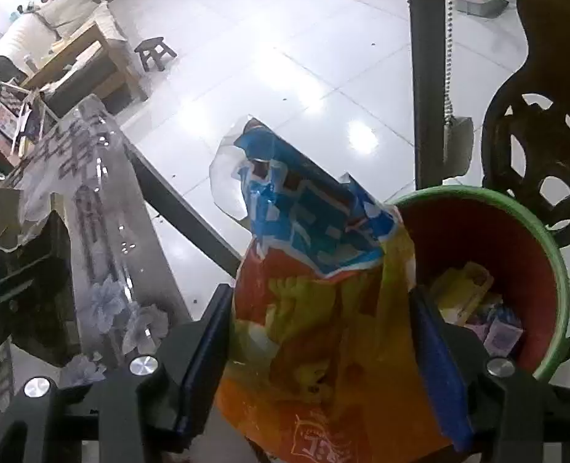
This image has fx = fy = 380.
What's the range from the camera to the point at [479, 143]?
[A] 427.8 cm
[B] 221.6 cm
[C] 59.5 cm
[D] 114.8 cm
[D] 114.8 cm
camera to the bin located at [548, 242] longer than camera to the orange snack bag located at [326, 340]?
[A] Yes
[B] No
[A] Yes
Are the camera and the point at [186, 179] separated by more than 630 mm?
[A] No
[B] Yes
[B] Yes
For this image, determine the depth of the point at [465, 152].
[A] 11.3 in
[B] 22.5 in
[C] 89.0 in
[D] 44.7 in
[B] 22.5 in
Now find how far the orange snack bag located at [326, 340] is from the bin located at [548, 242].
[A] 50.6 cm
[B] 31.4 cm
[B] 31.4 cm
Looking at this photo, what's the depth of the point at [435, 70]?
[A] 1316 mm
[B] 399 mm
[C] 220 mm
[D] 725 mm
[B] 399 mm
